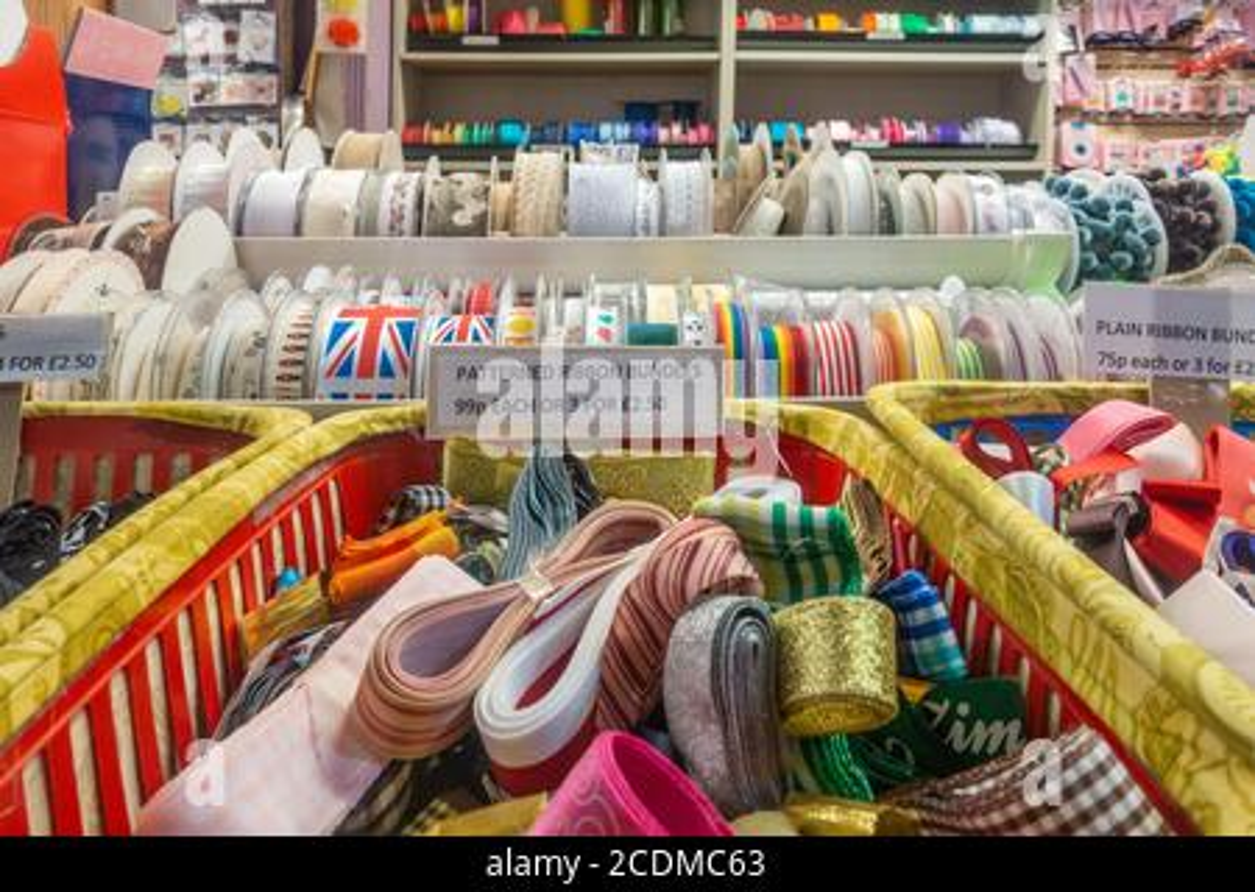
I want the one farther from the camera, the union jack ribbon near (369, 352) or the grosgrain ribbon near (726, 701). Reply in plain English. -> Given the union jack ribbon near (369, 352) and the grosgrain ribbon near (726, 701), the farther one from the lens is the union jack ribbon.
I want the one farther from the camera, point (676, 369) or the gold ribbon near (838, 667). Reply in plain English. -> Given point (676, 369) and the gold ribbon near (838, 667), the farther one from the lens is point (676, 369).
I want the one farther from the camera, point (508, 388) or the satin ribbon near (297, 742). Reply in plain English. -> Given point (508, 388) and the satin ribbon near (297, 742), the farther one from the lens is point (508, 388).
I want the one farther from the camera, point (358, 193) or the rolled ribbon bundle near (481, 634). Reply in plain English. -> Given point (358, 193) and the rolled ribbon bundle near (481, 634), the farther one from the lens is point (358, 193).
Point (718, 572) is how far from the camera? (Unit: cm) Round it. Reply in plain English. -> From the viewpoint of this photo, point (718, 572) is 60 cm away.
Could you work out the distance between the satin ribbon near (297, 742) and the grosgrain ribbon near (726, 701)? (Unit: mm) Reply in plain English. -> As the crow flies, the satin ribbon near (297, 742) to the grosgrain ribbon near (726, 701) is 152 mm.
